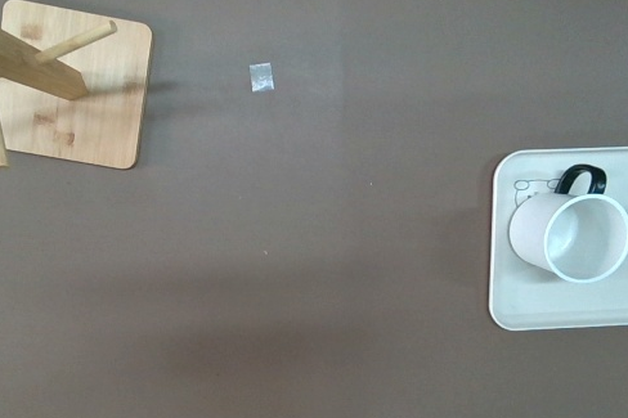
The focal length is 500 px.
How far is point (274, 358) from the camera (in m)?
0.613
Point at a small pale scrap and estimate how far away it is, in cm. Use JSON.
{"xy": [261, 72], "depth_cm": 55.7}
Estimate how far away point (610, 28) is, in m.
0.565
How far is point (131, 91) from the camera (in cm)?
55.1
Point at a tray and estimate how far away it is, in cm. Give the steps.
Location: (530, 299)
Edge pixels: (580, 149), (580, 327)
Size in pixels = 327 - 149 = 178 px
Physical size: about 22.0 cm
Depth = focal length * physical size / size in pixels = 500 * 22.0 / 178 = 61.8 cm
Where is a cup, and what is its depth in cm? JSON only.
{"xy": [575, 237], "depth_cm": 60.2}
